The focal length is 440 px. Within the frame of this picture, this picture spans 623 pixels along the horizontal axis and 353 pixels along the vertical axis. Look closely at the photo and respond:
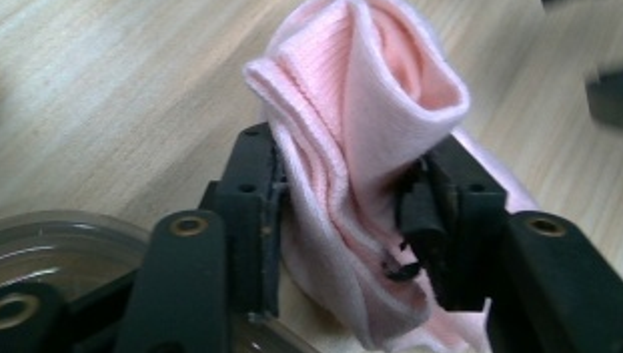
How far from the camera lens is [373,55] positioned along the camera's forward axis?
0.075 m

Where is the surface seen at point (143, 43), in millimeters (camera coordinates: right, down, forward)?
(-42, -33, 107)

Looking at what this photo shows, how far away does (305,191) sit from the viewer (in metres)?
0.082

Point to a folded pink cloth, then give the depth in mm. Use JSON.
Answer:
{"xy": [369, 149], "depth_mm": 79}

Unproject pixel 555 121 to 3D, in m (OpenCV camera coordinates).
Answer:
(0.088, -0.020, 0.156)

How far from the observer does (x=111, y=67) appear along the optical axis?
0.103 meters

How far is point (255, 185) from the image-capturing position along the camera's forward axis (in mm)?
71

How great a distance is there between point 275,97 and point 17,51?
0.064 m

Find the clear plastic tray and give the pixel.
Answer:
(39,261)

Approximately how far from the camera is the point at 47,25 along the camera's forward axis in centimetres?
10.0

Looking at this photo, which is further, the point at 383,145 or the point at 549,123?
the point at 549,123

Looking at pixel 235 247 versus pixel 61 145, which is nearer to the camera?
pixel 235 247

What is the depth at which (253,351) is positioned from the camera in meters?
0.102

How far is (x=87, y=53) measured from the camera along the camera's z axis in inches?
4.00

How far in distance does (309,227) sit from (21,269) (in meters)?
0.058

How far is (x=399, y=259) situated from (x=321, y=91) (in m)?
0.037

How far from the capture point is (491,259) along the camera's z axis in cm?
7.0

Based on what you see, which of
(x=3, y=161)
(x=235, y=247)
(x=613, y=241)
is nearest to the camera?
(x=235, y=247)

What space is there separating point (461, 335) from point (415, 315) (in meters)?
0.030
